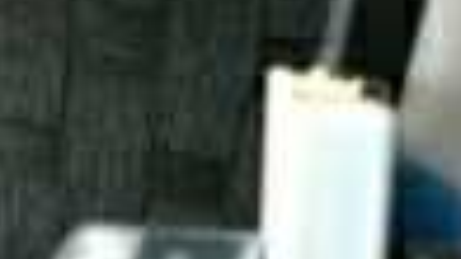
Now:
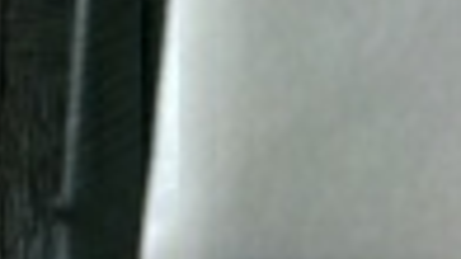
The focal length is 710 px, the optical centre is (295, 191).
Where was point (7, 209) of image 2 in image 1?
[169, 33]
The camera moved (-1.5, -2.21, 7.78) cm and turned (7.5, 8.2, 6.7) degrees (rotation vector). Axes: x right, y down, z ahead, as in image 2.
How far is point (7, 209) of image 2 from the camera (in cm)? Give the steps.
Same point in image 1: (169, 33)
Lens distortion: small
Corrected for the turn = (169, 33) rotated by (-7.5, -8.2, -6.7) degrees = (52, 146)
Parallax in y = 146 − 209 = -63 px
Pixels from centre = 146 − 191 = -45 px
Depth = (focal length × move down − pixels from centre × move ahead) ÷ parallax = (710 × (-2.21) − (-45) × 7.78) ÷ (-63) = (-1569.1 − (-350.1)) ÷ (-63) = -1219 ÷ (-63) = 19.3 cm
